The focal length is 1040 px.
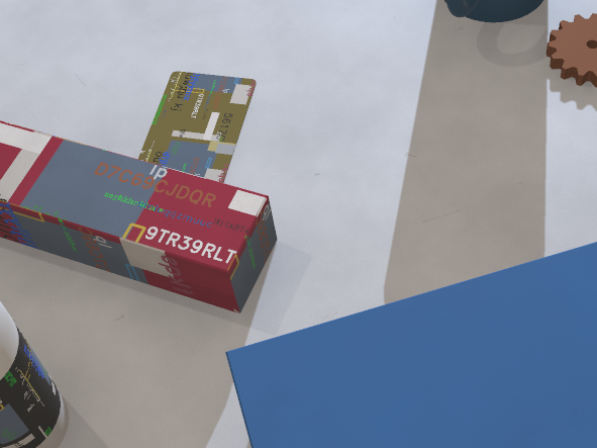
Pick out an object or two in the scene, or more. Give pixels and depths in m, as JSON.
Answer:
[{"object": "gear", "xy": [587, 50], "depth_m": 0.603}, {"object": "card", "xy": [198, 123], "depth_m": 0.610}]

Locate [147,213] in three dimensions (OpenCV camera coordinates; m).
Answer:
(-0.076, -0.005, 0.525)

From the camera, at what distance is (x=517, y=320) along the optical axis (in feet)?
1.396

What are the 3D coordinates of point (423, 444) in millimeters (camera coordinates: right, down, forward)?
(48, 85, 399)

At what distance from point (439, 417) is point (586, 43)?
0.293 m

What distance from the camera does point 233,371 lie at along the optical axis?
425 mm

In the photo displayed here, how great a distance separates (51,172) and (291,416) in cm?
21.3

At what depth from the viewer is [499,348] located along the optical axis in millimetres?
419

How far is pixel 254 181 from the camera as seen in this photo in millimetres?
583

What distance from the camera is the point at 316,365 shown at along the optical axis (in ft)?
1.386

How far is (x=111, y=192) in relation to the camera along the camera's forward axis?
1.756ft

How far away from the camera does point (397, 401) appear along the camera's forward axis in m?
0.410

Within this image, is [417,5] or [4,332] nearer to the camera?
[4,332]

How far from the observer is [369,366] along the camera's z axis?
1.378ft

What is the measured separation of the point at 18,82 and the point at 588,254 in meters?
0.375

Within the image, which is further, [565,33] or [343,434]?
[565,33]
